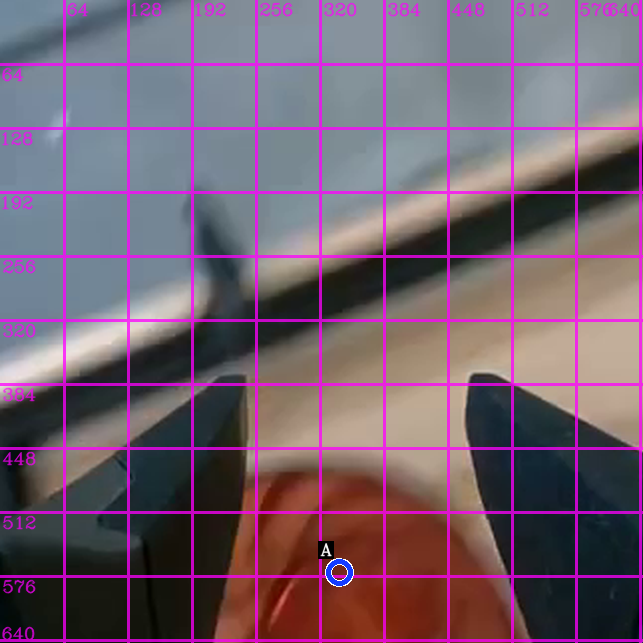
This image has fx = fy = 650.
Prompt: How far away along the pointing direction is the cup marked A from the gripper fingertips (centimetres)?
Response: 9 cm.

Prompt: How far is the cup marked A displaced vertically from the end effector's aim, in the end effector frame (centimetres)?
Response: Down: 12 cm.

